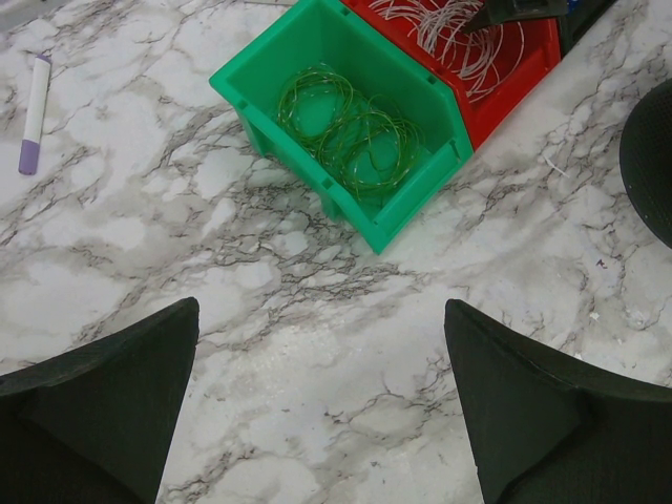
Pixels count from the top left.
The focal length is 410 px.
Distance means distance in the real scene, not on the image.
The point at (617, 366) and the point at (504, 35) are 12.1 inches apart.
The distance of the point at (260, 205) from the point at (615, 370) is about 13.1 inches.
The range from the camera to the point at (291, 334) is 13.7 inches.
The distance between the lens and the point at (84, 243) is 14.5 inches.
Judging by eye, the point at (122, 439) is 3.8 inches from the camera.
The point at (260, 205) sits 14.6 inches from the camera.
